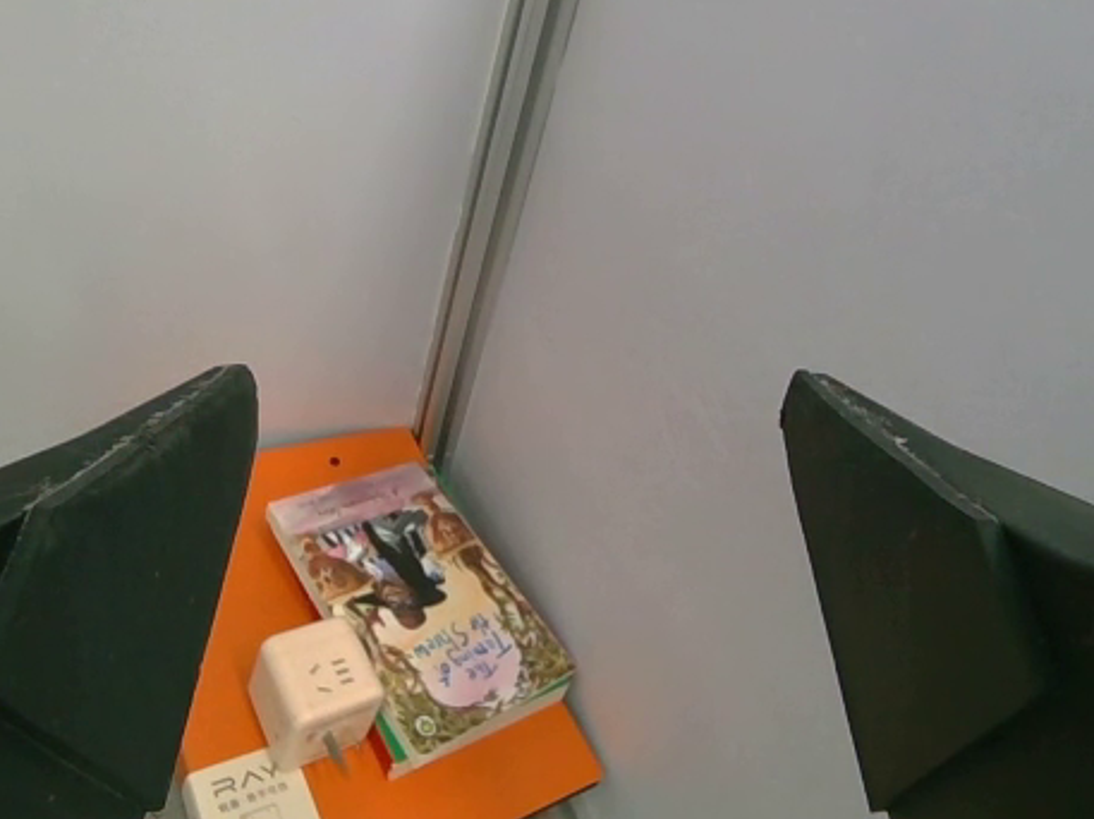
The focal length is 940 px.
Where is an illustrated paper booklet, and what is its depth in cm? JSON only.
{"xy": [381, 549], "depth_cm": 64.3}
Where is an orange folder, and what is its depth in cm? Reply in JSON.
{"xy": [429, 813], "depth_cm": 53.7}
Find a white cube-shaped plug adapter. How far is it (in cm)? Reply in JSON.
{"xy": [314, 686], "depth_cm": 52.2}
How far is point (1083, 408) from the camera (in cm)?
31.7
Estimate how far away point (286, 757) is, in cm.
52.3
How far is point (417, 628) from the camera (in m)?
0.601
